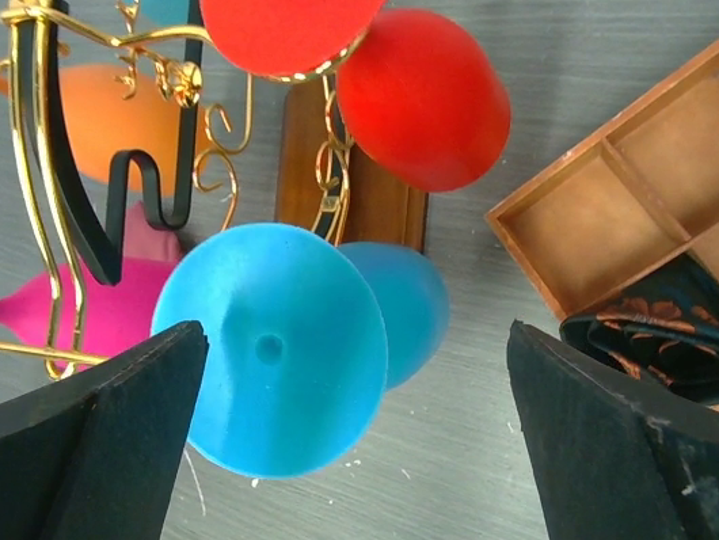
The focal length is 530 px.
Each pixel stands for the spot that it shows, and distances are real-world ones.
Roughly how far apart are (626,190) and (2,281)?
0.691 meters

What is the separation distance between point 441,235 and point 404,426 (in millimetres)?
157

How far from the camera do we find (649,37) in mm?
364

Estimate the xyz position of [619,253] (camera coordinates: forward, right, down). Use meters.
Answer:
(0.368, 0.181, -0.012)

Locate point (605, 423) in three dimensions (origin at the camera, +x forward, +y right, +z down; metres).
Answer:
(0.091, 0.042, 0.027)

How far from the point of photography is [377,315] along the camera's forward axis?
15.2cm

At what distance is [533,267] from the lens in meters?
0.360

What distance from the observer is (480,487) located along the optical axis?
0.405 metres

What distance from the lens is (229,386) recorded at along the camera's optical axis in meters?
0.155

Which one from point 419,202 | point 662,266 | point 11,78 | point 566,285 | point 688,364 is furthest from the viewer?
point 419,202

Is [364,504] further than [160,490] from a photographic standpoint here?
Yes

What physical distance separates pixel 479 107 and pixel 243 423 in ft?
0.582

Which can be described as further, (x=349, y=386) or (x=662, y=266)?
(x=662, y=266)

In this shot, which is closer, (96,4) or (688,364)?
(688,364)

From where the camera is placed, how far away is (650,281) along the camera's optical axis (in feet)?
1.035

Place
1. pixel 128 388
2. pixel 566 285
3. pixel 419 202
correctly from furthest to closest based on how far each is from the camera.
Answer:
pixel 419 202 → pixel 566 285 → pixel 128 388

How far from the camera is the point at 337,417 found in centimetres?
15.0

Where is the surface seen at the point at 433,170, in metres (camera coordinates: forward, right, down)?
(0.263, 0.037, -0.049)

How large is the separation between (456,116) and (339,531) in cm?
36.8

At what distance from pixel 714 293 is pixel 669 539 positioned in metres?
0.284

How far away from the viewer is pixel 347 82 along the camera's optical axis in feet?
0.760

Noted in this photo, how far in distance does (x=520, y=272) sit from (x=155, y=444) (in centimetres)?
32.7

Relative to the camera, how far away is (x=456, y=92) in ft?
0.769
